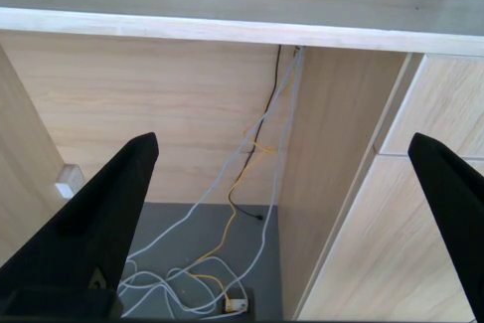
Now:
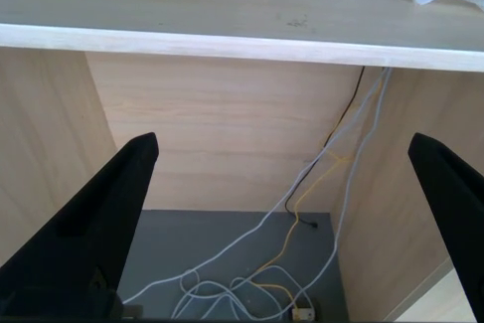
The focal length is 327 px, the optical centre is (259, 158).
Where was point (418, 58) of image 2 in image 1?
[152, 25]
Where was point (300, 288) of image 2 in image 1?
[235, 279]
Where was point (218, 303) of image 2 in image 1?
[151, 293]
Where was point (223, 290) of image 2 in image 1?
[158, 280]
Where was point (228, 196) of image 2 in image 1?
[172, 187]
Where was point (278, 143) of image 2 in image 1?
[210, 134]
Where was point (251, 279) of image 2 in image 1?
[188, 270]
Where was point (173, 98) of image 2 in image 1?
[97, 88]
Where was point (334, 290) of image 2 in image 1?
[271, 282]
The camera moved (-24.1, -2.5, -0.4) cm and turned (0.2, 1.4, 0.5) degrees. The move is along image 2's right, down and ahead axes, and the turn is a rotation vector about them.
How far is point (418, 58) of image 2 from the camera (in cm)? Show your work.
In image 1: (152, 25)
Lens distortion: small
Without the rotation = (152, 25) rotated by (-0.2, -1.4, -0.5) degrees = (142, 26)
Parallax in x = 142 - 418 = -276 px
Pixels from centre = 142 - 259 = -117 px
Depth = (focal length × move right - pixels from centre × move ahead) / parallax = (327 × (-24.1) - (-117) × (-0.4)) / (-276) = (-7880.7 - 46.8) / (-276) = -7927.5 / (-276) = 28.7 cm
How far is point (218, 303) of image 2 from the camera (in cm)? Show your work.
In image 1: (151, 293)
Lens distortion: small
Without the rotation = (151, 293) rotated by (-0.2, -1.4, -0.5) degrees = (143, 296)
Parallax in x = 143 - 218 = -75 px
Pixels from centre = 143 - 259 = -116 px
Depth = (focal length × move right - pixels from centre × move ahead) / parallax = (327 × (-24.1) - (-116) × (-0.4)) / (-75) = (-7880.7 - 46.4) / (-75) = -7927.1 / (-75) = 105.7 cm
